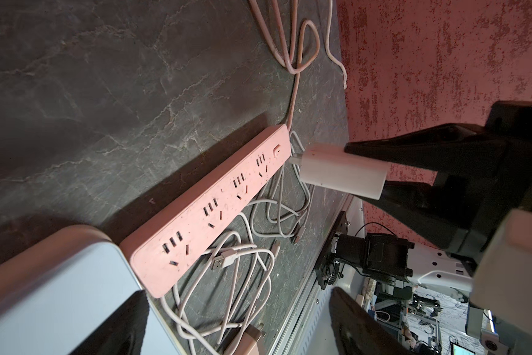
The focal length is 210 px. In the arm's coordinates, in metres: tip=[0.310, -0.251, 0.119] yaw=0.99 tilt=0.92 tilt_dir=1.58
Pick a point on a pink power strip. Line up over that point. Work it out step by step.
Pink power strip: at (164, 248)
Spot straight below the gripper: (157, 256)
Offset right in the image ~ 0.004 m
Offset up in the image ~ 0.004 m
Image right, in the arm's axes = (cos(yaw), sin(yaw)) = (cos(0.99), sin(0.99)) = (0.549, 0.836)
Image up, in the arm's axes = (-sin(yaw), cos(yaw)) = (-0.836, 0.549)
Move = offset right * image right + offset up * image up = 0.004 * (0.549, 0.836) + 0.004 * (-0.836, 0.549) = (-0.001, 0.006) m
Goal = tip + move = (0.310, -0.251) + (-0.001, 0.006) = (0.309, -0.245) m
Distance to move = sqrt((-0.001)**2 + 0.006**2) = 0.006 m
Lined up before moving (within 0.02 m)? 0.006 < 0.02, so yes
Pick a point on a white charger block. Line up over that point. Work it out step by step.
White charger block: at (341, 171)
Spot straight below the gripper: (157, 256)
Offset right in the image ~ 0.097 m
Offset up in the image ~ 0.056 m
Image right, in the arm's axes = (cos(yaw), sin(yaw)) = (cos(0.99), sin(0.99)) = (0.549, 0.836)
Image up, in the arm's axes = (-sin(yaw), cos(yaw)) = (-0.836, 0.549)
Move = offset right * image right + offset up * image up = 0.097 * (0.549, 0.836) + 0.056 * (-0.836, 0.549) = (0.006, 0.112) m
Goal = tip + move = (0.310, -0.251) + (0.006, 0.112) = (0.316, -0.139) m
Distance to move = sqrt(0.006**2 + 0.112**2) = 0.112 m
Lined up before moving (within 0.02 m)? 0.112 >= 0.02, so no
